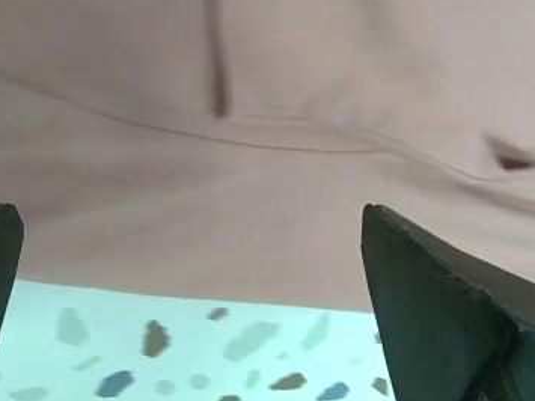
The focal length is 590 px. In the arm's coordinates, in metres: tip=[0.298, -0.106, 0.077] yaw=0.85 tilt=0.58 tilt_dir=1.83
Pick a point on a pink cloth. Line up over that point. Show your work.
Pink cloth: at (172, 9)
Spot straight below the gripper: (130, 126)
Gap right in the picture: about 0.015 m
Gap up in the picture: about 0.040 m
Picture right, in the arm's axes = (cos(yaw), sin(yaw)) = (cos(0.85), sin(0.85)) = (0.660, 0.751)
Picture up, in the arm's axes = (-sin(yaw), cos(yaw)) = (-0.751, 0.660)
Move = gap right * picture right + gap up * picture up = 0.015 * (0.660, 0.751) + 0.040 * (-0.751, 0.660) = (-0.020, 0.038) m
Target = tip + move = (0.298, -0.106) + (-0.020, 0.038) = (0.278, -0.068) m
Distance to move = sqrt((-0.020)^2 + 0.038^2) = 0.043 m
Lined up before moving (within 0.02 m)? 0.043 >= 0.02, so no
